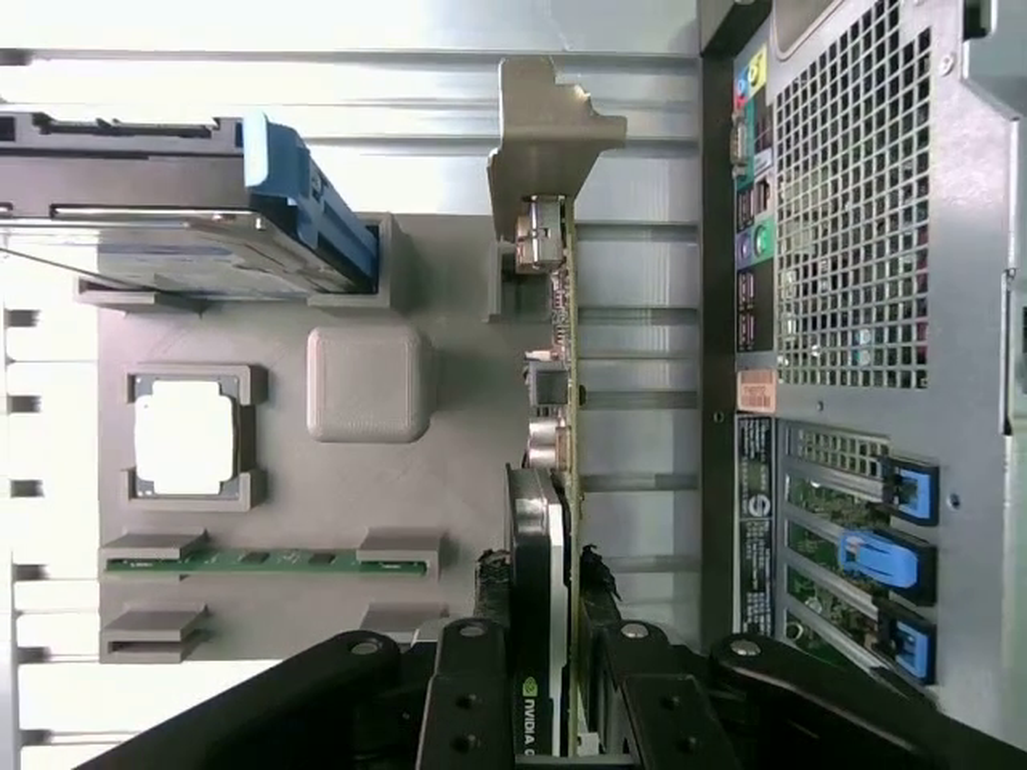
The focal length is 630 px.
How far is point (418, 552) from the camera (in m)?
0.27
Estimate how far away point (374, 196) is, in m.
0.30
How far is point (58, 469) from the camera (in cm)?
29.7
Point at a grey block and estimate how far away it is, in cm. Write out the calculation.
Pixel: (369, 364)
Edge pixels: (307, 379), (434, 379)
Size in the image = 434 - 307 = 127 px
True size ~ 3.1 cm
Depth = focal length * true size / size in the image = 630 * 3.1 / 127 = 15.4 cm
